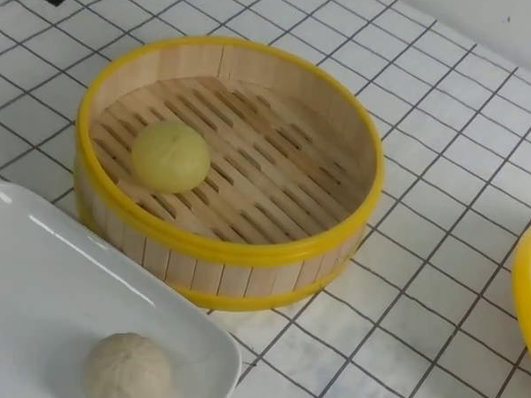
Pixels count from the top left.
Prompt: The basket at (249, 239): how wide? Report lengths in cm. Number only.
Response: 22.5

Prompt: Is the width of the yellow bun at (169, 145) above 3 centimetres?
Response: yep

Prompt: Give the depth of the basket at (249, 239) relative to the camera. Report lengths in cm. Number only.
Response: 56.7

